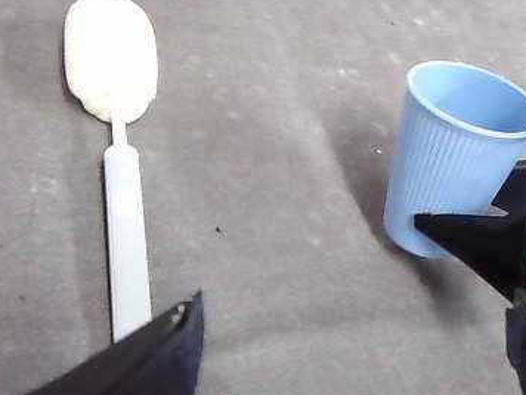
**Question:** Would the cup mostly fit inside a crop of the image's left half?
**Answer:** no

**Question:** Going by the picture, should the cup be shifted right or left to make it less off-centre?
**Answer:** left

